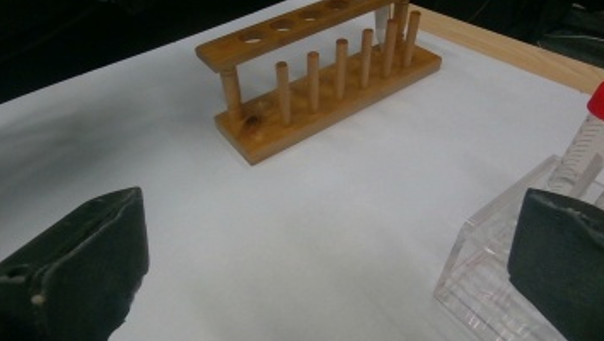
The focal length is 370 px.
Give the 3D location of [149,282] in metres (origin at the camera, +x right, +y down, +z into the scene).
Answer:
(-0.102, 0.075, 0.242)

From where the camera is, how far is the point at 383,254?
251 mm

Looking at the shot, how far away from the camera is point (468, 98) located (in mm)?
371

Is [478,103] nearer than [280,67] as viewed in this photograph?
No

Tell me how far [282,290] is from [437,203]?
13.3cm

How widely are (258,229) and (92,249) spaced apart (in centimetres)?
20.8

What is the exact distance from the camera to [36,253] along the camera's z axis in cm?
5.9

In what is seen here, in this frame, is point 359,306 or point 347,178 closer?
point 359,306

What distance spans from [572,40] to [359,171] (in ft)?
6.034

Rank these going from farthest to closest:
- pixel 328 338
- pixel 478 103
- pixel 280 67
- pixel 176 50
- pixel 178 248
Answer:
pixel 176 50
pixel 478 103
pixel 280 67
pixel 178 248
pixel 328 338

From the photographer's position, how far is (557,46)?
5.310 feet

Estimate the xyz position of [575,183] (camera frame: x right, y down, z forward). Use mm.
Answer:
(134, 6, 184)

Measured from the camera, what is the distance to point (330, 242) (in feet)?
0.850

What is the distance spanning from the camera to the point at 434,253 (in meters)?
0.250

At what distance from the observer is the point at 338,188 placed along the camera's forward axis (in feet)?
0.968

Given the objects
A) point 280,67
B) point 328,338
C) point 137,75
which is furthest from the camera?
point 137,75

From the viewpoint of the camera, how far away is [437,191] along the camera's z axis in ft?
0.947

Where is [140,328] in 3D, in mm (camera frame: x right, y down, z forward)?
(-99, 96, 219)

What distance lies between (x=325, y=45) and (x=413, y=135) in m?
0.187

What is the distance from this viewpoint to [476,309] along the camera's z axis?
22.0cm

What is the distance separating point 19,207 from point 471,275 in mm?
344

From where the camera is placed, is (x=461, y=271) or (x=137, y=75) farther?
(x=137, y=75)

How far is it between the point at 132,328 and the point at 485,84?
0.383 metres
